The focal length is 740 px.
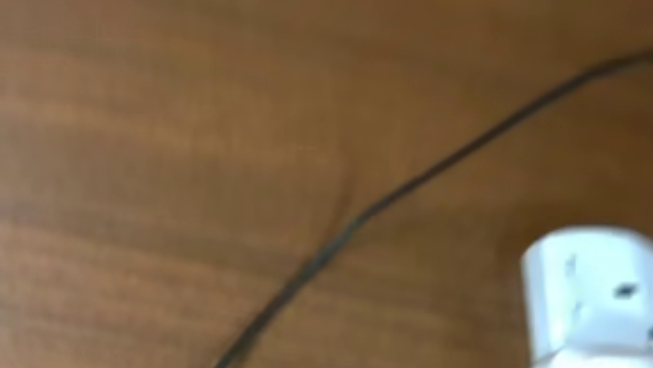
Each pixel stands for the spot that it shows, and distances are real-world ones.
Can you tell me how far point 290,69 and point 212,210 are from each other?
8.6 centimetres

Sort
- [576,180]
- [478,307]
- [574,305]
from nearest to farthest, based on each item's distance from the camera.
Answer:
[574,305]
[478,307]
[576,180]

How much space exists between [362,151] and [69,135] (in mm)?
143

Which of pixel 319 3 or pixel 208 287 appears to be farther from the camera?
pixel 319 3

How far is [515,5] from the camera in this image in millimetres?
413

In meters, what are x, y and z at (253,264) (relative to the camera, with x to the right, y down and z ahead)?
(-0.034, 0.037, 0.338)

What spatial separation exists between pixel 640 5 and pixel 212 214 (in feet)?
0.880

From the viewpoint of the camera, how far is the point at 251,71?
14.78 inches

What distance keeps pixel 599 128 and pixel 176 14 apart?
227 millimetres

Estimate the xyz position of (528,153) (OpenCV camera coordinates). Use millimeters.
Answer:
(101, -16, 378)

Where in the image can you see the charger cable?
(340, 241)

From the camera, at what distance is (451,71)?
0.391 meters

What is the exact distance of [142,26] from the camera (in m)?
0.377

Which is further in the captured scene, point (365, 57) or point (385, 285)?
point (365, 57)

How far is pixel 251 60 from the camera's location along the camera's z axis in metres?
0.378

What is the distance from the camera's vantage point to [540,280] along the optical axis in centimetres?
33.2

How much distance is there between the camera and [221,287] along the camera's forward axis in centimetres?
33.1

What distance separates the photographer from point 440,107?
38.2 centimetres
